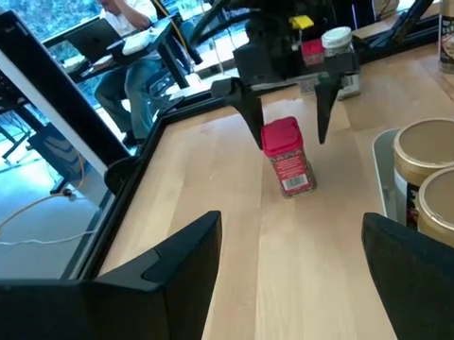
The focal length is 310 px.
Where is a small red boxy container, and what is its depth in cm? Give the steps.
Position in the image: (282, 133)
Endpoints: (275, 120), (299, 194)
Size in pixels = sqrt((299 - 275)^2 + (194 - 120)^2) = 78 px
Actual size ≈ 9.9 cm
Distance = focal length * actual size / size in pixels = 310 * 9.9 / 78 = 39.3 cm
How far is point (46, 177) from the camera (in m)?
2.890
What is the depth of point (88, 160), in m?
1.333
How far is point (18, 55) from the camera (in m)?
1.028
